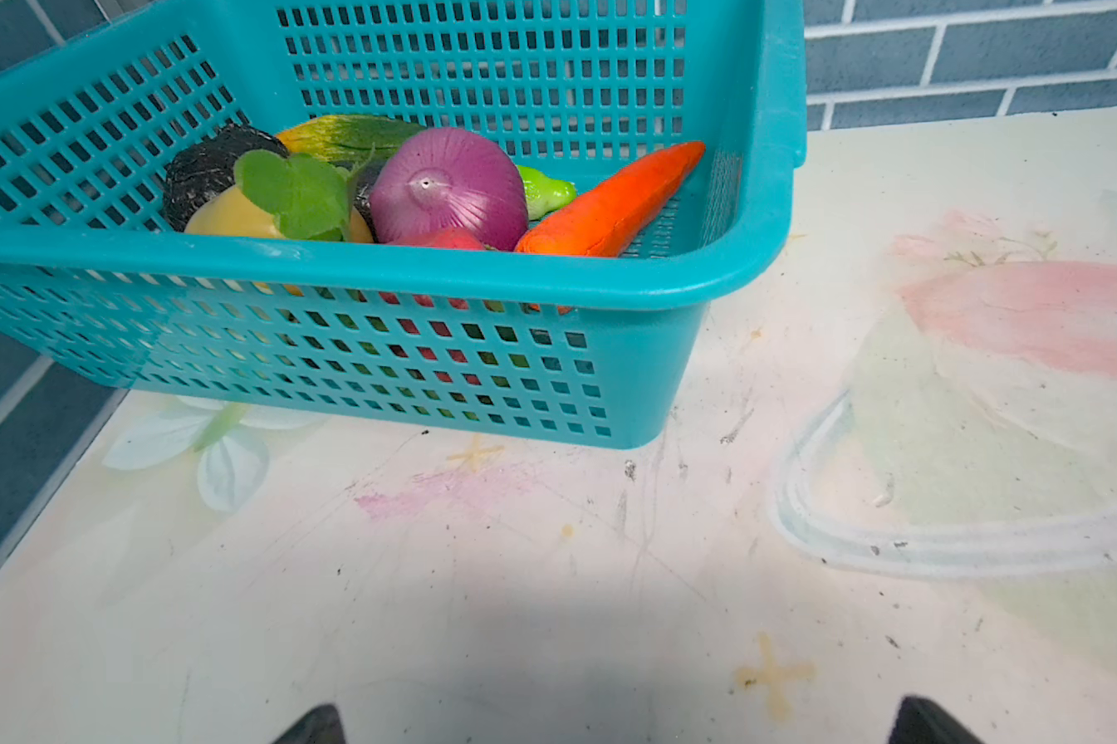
Input: What does the food at [452, 181] measure across? Use cm. Leave out the unit.
Output: 4.9
Input: Measure the orange carrot at [596, 226] to the teal basket at [590, 60], straight line. Use cm. Leave out the unit.
Output: 12.3
Input: Guess how far the teal basket is from the lens. Use cm. Leave out the unit.
Output: 32.9
Input: Work out how long the food at [452, 181] is. Use cm. Leave out the unit.
Output: 7.0
